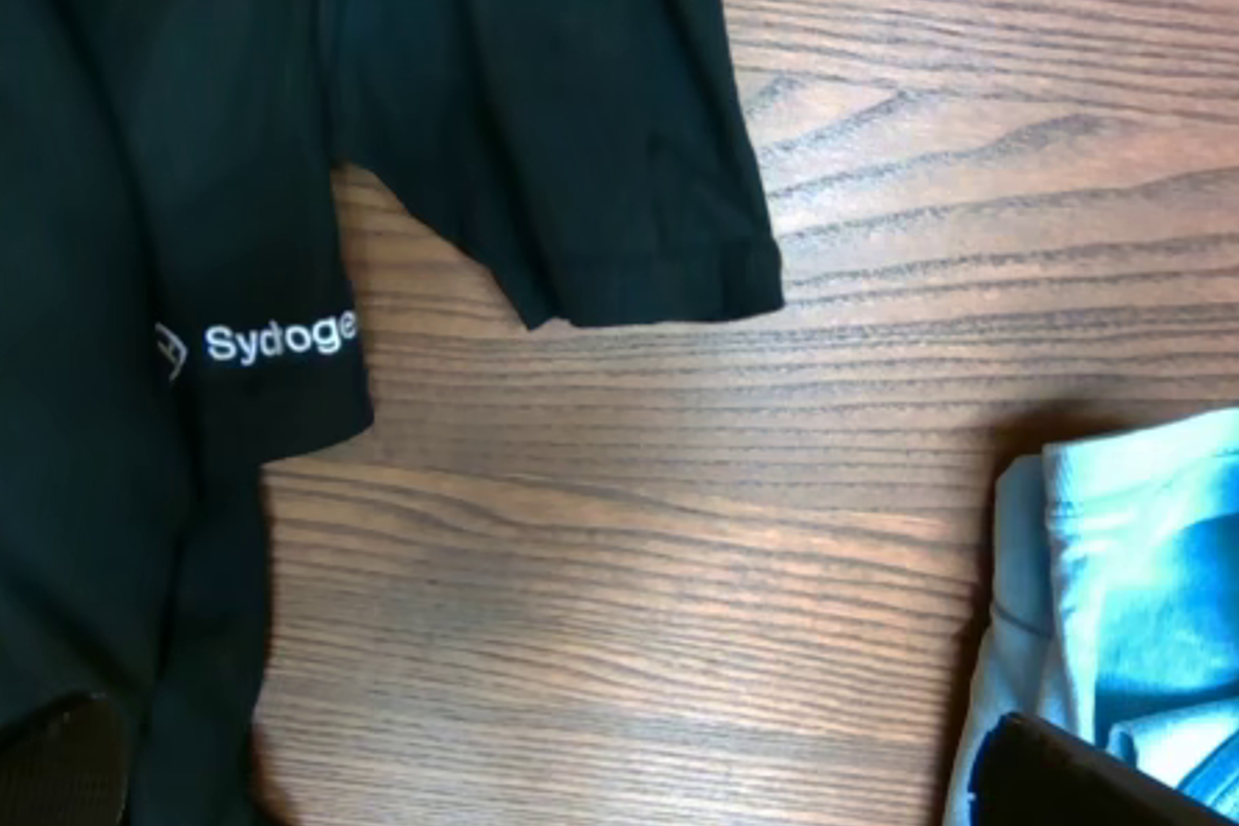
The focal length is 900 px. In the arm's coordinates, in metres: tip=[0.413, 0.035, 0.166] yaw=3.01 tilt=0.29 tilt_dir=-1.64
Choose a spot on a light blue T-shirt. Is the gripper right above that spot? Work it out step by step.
Light blue T-shirt: at (1212, 633)
Going straight down, the gripper lands at: (561, 442)
Error right in the image ≈ 0.183 m
Error up in the image ≈ -0.047 m
Image right, in the arm's axes = (cos(yaw), sin(yaw)) = (cos(3.01), sin(3.01)) = (-0.991, 0.131)
Image up, in the arm's axes = (-sin(yaw), cos(yaw)) = (-0.131, -0.991)
Move = error right * image right + error up * image up = 0.183 * (-0.991, 0.131) + (-0.047) * (-0.131, -0.991) = (-0.175, 0.071) m
Goal = tip + move = (0.413, 0.035) + (-0.175, 0.071) = (0.238, 0.106) m
Length of the move = sqrt((-0.175)^2 + 0.071^2) = 0.189 m
Lined up (within 0.02 m)? 0.189 >= 0.02, so no
